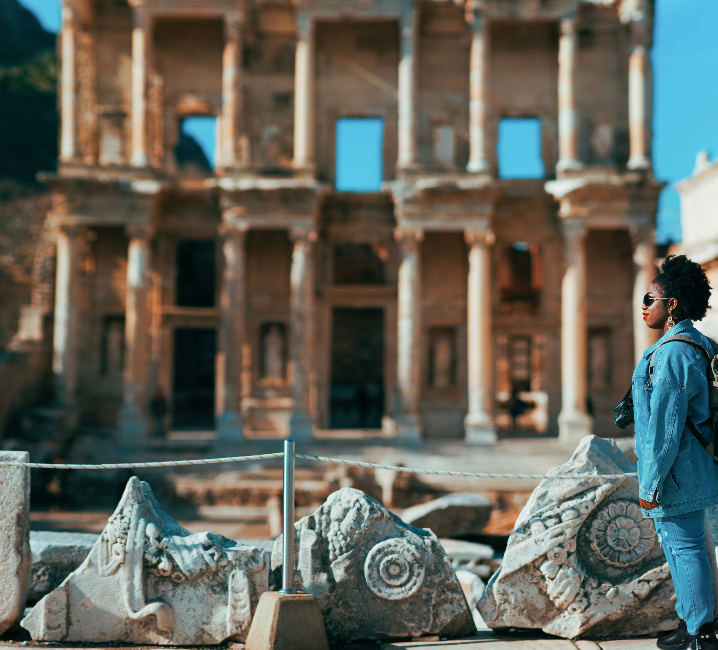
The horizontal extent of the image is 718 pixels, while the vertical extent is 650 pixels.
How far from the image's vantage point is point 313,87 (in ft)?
71.1

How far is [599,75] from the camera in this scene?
73.2ft

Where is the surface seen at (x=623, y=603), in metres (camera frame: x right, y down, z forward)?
(1.42, 1.50, 4.54)

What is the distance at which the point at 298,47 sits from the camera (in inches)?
844

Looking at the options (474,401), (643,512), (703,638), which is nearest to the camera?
(703,638)

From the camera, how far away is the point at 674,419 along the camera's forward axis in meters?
3.86

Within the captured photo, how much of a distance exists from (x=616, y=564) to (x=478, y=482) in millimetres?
11283

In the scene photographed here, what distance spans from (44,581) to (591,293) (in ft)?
61.5

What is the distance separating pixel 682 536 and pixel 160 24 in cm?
2160

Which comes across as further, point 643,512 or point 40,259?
point 40,259

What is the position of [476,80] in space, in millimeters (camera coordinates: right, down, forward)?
(2859, -5940, 20978)

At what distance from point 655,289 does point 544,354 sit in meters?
18.5

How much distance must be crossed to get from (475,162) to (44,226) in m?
18.9

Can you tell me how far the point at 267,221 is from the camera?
2088cm

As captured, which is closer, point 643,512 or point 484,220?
point 643,512

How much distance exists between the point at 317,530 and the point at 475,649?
1063mm

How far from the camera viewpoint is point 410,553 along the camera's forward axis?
185 inches

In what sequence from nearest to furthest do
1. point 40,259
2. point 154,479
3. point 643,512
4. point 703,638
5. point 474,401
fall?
point 703,638, point 643,512, point 154,479, point 474,401, point 40,259

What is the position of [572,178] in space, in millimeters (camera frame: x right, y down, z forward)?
(5167, -3540, 20685)

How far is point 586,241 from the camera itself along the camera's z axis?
874 inches

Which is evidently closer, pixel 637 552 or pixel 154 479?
pixel 637 552

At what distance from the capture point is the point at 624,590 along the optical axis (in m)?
4.55

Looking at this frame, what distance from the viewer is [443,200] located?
2062 centimetres
